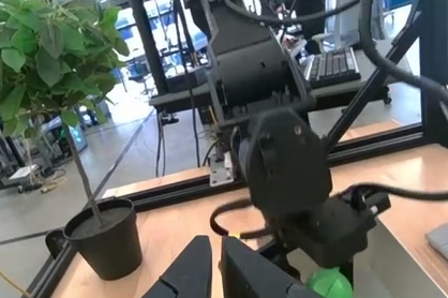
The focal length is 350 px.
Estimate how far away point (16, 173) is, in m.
4.67
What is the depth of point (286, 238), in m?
0.33
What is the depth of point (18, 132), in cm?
43.9
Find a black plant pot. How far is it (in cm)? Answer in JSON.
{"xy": [108, 243], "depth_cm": 52.1}
